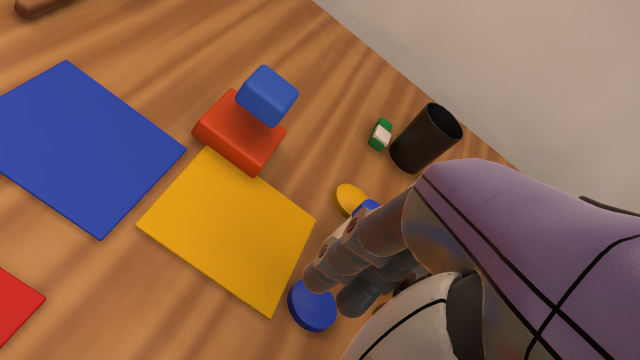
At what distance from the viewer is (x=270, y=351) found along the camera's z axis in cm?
43.0

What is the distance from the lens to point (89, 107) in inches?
18.51

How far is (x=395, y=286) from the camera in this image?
8.19 inches

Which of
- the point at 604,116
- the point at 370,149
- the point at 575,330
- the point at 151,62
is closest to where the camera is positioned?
the point at 575,330

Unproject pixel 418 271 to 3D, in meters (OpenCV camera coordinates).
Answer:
(0.104, 0.097, 0.548)

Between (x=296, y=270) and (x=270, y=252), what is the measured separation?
0.106 feet

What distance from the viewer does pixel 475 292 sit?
0.283 feet

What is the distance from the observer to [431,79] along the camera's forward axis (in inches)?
38.92

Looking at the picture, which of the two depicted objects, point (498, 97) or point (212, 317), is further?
point (498, 97)

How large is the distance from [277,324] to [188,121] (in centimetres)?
22.9

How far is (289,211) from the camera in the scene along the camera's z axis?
0.537 meters

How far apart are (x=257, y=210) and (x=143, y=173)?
4.49 inches

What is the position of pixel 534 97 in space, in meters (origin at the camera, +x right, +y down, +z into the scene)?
(0.394, -0.152, 0.952)

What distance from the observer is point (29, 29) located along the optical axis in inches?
19.30

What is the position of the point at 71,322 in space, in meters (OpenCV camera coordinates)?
(-0.170, 0.098, 0.355)

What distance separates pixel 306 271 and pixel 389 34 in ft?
2.702

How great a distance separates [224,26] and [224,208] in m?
0.302

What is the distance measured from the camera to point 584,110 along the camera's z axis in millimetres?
940

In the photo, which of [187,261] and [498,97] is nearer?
[187,261]

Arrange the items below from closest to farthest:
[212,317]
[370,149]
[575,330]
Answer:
1. [575,330]
2. [212,317]
3. [370,149]

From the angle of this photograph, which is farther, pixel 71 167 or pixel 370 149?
pixel 370 149

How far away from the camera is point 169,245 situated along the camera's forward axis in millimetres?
431

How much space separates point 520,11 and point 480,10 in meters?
0.065
